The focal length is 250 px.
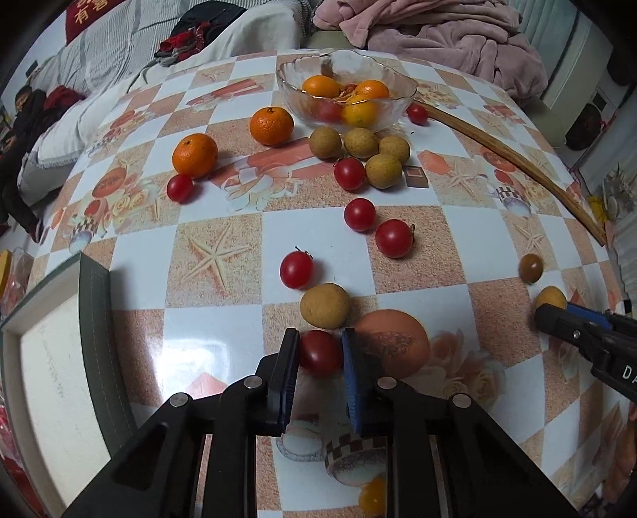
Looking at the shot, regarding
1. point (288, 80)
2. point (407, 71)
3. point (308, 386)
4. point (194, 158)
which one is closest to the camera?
point (308, 386)

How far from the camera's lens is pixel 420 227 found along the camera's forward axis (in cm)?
15.9

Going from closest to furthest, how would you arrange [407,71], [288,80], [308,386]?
[308,386] < [288,80] < [407,71]

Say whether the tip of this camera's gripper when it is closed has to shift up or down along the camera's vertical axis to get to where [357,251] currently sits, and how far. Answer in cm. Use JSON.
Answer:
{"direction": "up", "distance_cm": 4.8}

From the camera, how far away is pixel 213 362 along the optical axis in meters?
0.122

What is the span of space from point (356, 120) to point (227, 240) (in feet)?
0.435

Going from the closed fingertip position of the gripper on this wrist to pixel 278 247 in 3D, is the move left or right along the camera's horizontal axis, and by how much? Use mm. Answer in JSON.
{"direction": "left", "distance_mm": 26}

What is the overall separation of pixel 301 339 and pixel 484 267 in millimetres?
137

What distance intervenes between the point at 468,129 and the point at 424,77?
0.154 metres

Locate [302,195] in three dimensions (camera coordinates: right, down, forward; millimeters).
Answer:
(-13, -54, 166)

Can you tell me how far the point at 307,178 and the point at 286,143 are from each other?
1.91 inches

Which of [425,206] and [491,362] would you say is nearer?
[491,362]

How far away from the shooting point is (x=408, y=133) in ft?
0.664

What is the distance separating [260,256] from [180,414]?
0.349 feet

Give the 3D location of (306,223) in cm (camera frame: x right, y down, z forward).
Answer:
(-1.0, -3.2, 15.7)

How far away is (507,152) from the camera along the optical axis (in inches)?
7.74

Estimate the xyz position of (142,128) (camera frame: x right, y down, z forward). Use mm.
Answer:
(-230, -186, 213)

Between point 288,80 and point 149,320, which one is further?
point 288,80

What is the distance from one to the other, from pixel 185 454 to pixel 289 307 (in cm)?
9.8

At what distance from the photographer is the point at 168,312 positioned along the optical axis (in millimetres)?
131

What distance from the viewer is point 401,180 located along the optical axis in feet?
0.577

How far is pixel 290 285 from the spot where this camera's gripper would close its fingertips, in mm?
32

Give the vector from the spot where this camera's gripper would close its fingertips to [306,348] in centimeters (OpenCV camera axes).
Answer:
(-0.6, 0.0, -2.4)

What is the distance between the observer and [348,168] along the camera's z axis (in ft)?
0.508

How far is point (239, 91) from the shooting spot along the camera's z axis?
23.2cm

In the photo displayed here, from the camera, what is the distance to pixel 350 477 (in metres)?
0.099
